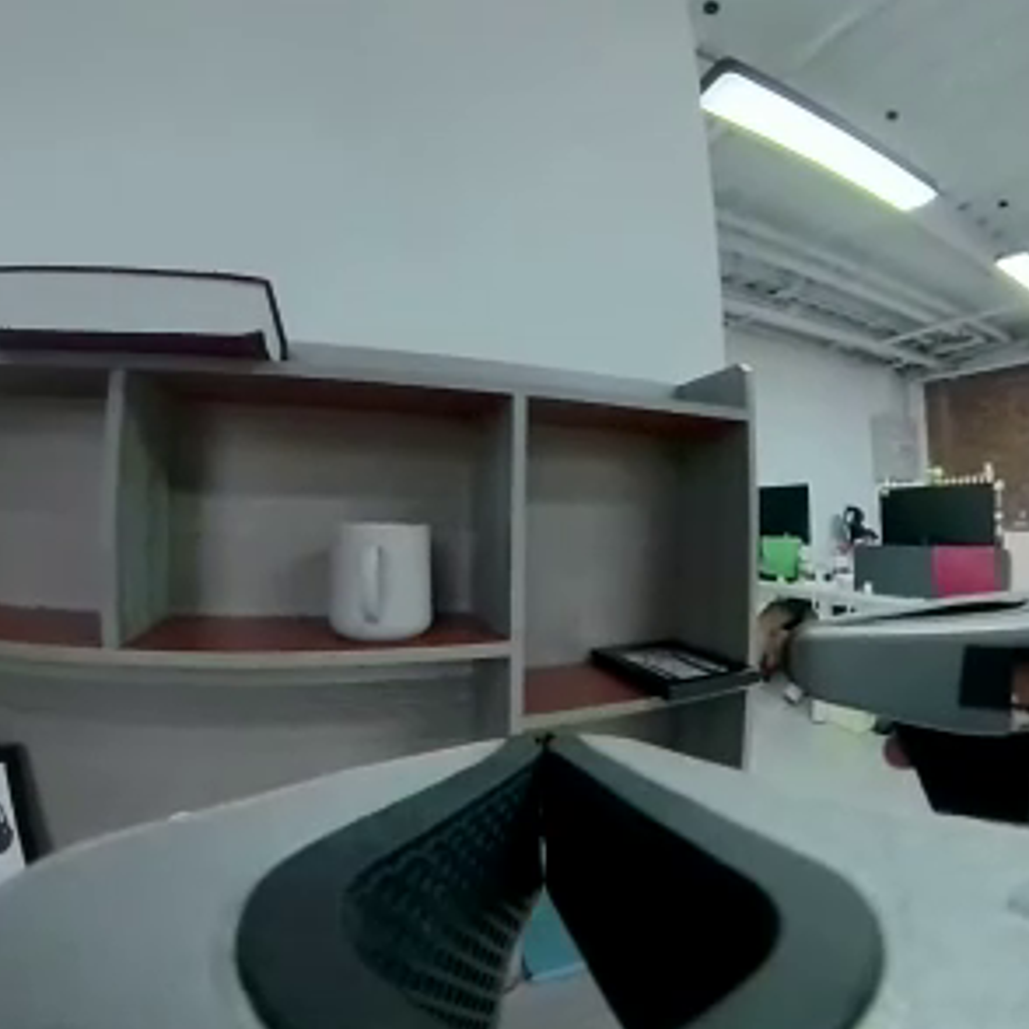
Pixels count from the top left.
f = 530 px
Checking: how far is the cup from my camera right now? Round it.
39cm.
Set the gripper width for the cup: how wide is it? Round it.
8cm.
